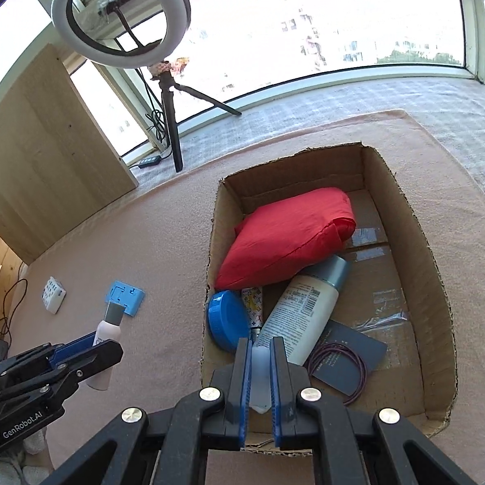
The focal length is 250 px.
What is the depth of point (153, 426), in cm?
6.3
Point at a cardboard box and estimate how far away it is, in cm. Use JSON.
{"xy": [355, 168], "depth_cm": 23.9}
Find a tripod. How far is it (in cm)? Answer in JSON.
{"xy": [166, 80], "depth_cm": 32.0}
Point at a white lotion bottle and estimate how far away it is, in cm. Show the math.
Pixel: (300, 314)
Edges: (283, 293), (329, 318)
Size in pixels = √((329 - 283)² + (318 - 293)²) = 52 px
Real size ≈ 4.2 cm
Distance from the camera = focal length × real size / size in pixels = 250 × 4.2 / 52 = 20.2 cm
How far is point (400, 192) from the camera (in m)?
0.175
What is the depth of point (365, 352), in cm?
18.0
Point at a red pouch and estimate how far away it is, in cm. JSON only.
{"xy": [289, 234], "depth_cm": 18.6}
